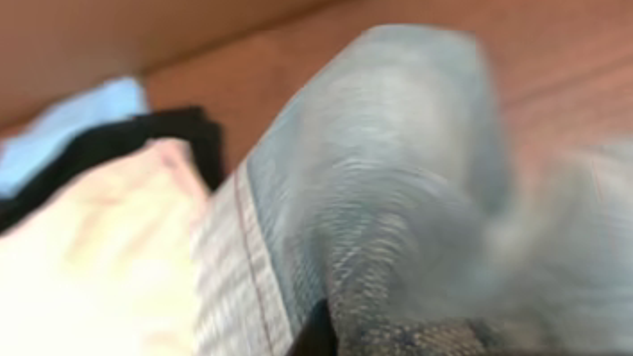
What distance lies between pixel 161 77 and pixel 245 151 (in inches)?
5.41

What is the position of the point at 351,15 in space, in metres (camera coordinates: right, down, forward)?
(0.036, -0.168, 0.586)

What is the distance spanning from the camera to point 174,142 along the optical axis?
1.826 feet

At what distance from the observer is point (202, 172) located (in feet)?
1.840

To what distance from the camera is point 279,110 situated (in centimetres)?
58.5

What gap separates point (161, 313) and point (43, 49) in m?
0.271

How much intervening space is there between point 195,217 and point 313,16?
0.237 m

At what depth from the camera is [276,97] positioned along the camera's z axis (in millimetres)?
588

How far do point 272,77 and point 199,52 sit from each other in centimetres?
9.3

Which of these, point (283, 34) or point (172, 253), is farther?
point (283, 34)

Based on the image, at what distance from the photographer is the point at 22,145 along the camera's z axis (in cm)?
64.5

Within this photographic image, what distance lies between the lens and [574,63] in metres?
0.506

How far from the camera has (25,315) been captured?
0.558m

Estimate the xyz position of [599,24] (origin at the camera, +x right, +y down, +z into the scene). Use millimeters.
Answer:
(262, -142, 508)

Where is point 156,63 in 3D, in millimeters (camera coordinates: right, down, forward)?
(-172, -124, 633)

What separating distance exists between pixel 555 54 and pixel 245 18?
0.998 ft

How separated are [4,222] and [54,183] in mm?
65

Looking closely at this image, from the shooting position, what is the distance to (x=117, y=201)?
556 millimetres

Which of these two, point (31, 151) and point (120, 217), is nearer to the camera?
point (120, 217)

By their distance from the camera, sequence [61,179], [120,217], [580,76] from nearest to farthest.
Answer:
[580,76]
[120,217]
[61,179]

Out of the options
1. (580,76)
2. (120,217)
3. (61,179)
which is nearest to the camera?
(580,76)

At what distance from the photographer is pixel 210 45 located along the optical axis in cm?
62.0
